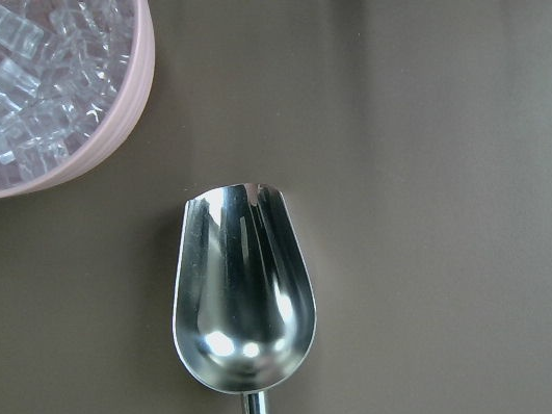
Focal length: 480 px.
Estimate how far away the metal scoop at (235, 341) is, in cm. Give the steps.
Actual span ≈ 9.2 cm
Edge pixels: (175, 341), (311, 341)
Apparent span = 311 − 175 = 136 px
Depth = focal length × actual span / apparent span = 480 × 9.2 / 136 = 32.5 cm
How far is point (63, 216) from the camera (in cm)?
36.6
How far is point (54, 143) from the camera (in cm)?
29.3
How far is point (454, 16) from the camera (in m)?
0.352
